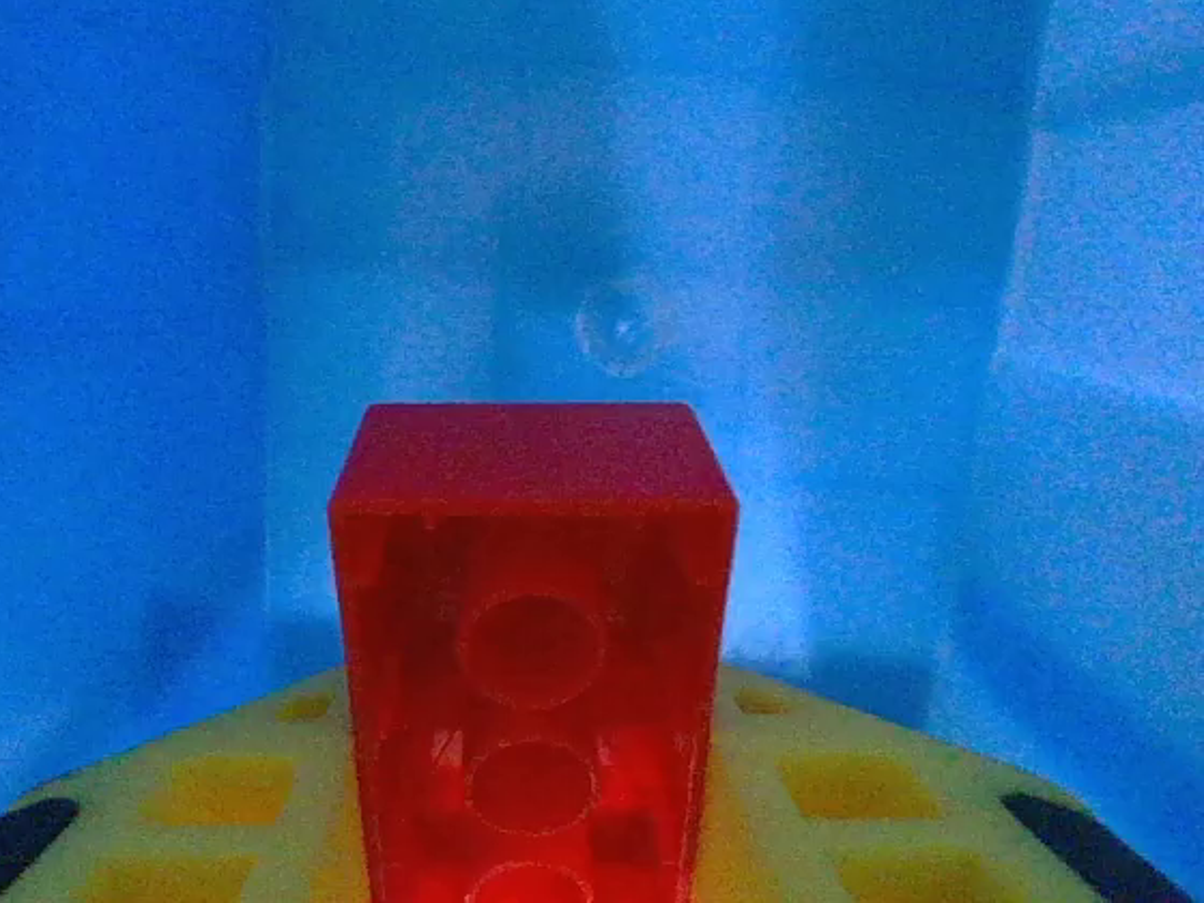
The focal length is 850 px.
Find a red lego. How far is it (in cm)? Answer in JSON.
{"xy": [532, 553], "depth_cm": 6.4}
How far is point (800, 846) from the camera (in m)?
0.057
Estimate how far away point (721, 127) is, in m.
0.137
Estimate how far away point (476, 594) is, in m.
0.064
